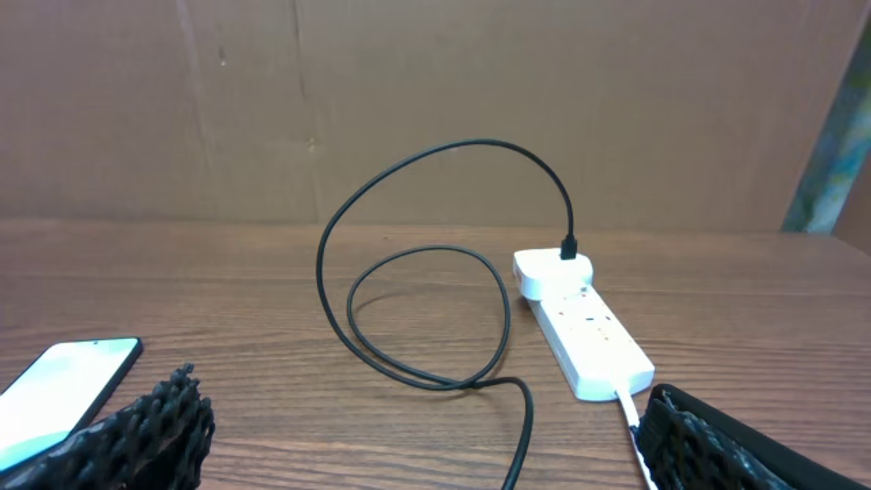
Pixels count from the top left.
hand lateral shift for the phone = 28.0 cm to the left
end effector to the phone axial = 17.1 cm
